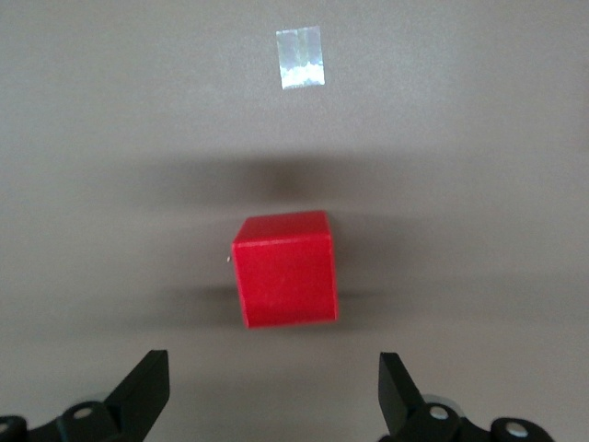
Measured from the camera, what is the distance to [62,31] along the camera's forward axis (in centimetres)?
19.4

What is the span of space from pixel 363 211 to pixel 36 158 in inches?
7.93

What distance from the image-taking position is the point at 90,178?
0.710ft

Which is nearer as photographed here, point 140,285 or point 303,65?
point 303,65

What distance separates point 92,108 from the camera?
0.673 feet

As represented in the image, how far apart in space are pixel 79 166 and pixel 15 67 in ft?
0.200

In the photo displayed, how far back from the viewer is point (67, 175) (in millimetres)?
216

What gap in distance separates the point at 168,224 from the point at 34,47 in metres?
0.121

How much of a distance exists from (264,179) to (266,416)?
17.8 cm

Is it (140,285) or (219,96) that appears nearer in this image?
(219,96)

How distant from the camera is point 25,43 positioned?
0.196 m

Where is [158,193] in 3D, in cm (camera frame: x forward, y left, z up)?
(21.9, 8.5, 1.9)

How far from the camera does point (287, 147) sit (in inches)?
8.29

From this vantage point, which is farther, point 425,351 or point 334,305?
point 425,351

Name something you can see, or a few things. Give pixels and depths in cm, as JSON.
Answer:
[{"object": "red block", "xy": [285, 268], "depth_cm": 17.8}]

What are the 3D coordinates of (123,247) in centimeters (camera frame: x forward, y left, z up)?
(22.9, 11.2, -1.4)

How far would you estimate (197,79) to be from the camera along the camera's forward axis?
201 mm

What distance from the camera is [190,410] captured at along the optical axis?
264 mm
